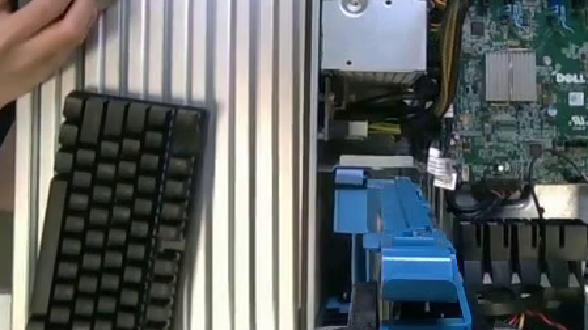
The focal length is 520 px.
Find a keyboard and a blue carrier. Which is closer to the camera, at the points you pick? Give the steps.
Keyboard: at (111, 250), depth ~ 42.8 cm
Blue carrier: at (415, 296), depth ~ 10.7 cm
Compare the depths: 10.7 < 42.8
Answer: blue carrier
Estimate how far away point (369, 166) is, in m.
0.310
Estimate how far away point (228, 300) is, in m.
0.467
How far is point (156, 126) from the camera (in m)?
0.436
